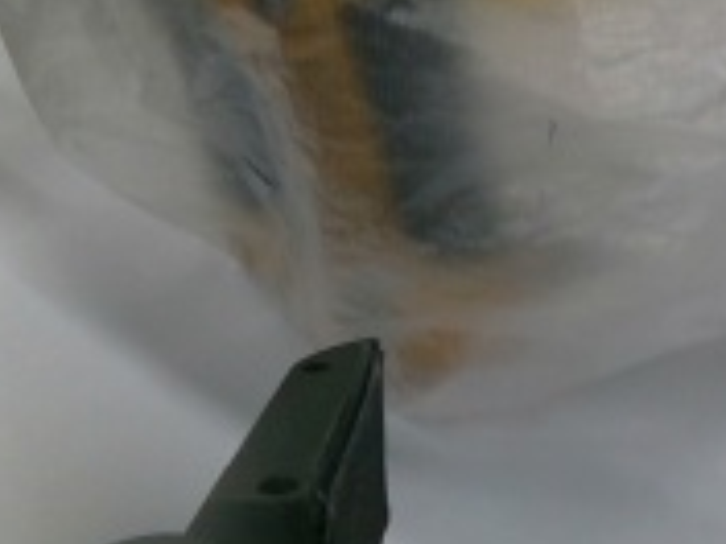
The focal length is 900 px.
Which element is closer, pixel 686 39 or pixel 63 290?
pixel 686 39

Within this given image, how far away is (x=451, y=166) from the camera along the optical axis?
0.620 ft

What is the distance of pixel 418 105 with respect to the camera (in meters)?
0.187

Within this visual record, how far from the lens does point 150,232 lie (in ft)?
1.151

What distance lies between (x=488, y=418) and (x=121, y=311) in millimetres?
139

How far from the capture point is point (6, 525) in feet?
0.810

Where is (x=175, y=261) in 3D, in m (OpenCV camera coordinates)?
(-0.065, -0.003, 0.332)

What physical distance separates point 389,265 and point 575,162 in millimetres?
51

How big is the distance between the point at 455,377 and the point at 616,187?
0.067 metres

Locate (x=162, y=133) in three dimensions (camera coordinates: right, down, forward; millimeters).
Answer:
(-54, -37, 261)

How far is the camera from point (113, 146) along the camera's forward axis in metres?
0.274

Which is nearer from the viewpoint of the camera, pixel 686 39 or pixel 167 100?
pixel 686 39

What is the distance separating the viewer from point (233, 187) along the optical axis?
0.268m

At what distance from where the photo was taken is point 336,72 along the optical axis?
0.191 meters

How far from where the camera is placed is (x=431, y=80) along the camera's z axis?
0.184m

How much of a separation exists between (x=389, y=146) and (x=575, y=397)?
90mm

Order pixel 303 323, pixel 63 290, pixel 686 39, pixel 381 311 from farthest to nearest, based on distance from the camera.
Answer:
pixel 63 290, pixel 303 323, pixel 381 311, pixel 686 39

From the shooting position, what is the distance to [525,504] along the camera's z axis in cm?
21.2

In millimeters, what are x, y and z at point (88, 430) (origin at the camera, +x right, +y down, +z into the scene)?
(-78, 47, 270)

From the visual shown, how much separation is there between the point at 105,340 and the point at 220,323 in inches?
1.53

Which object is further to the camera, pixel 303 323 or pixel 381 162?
pixel 303 323

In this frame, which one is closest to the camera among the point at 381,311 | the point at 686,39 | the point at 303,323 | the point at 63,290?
the point at 686,39

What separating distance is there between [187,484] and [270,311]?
7.0 centimetres
